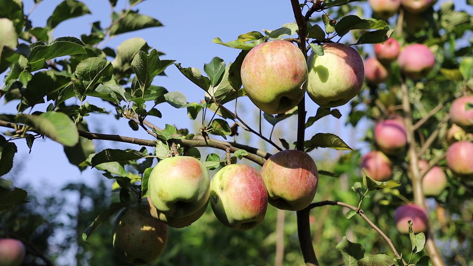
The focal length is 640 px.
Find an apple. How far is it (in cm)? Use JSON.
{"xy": [274, 75], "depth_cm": 72.5}
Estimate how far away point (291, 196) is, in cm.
77.2
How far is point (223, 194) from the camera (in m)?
0.77
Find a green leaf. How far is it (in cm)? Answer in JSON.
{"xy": [54, 126], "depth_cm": 63.2}
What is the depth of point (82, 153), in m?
1.00
